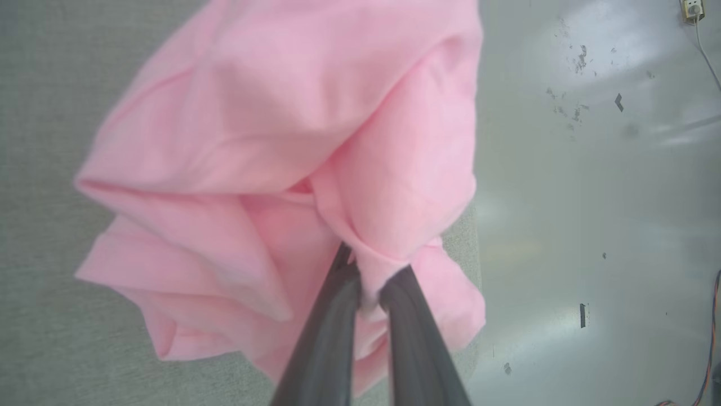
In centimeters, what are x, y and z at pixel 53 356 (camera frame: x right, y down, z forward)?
(-14.7, 7.4, 12.3)

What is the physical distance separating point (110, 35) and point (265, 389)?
211mm

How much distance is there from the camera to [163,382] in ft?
0.463

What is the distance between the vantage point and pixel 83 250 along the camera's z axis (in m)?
0.129

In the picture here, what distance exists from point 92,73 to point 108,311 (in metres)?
0.119

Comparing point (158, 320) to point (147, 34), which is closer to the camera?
point (158, 320)

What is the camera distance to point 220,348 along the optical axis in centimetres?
12.0

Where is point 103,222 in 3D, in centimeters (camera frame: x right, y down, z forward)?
(-12.7, 1.0, 13.3)

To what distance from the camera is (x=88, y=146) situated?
13.2cm

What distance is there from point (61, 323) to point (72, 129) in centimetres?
9.3

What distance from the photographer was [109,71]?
0.137m

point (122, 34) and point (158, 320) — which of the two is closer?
point (158, 320)

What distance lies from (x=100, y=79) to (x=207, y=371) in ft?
0.533

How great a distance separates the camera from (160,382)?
0.141 m

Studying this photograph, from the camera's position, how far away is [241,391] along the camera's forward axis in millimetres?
156

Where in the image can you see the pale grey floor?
(591, 170)

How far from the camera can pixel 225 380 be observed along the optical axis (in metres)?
0.153
